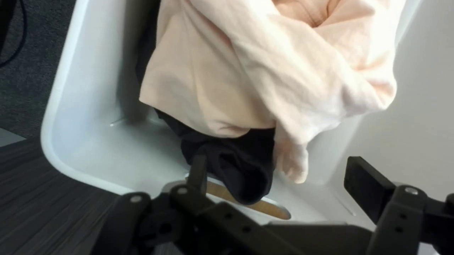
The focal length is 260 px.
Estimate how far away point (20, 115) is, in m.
0.925
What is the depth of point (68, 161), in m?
0.171
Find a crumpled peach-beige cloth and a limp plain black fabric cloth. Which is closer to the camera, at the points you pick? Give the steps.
Crumpled peach-beige cloth: pixel (262, 78), depth: about 14.8 cm
Limp plain black fabric cloth: pixel (232, 159), depth: about 22.4 cm
Comparison: 14.8 < 22.4
Answer: crumpled peach-beige cloth
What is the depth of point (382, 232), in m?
0.082
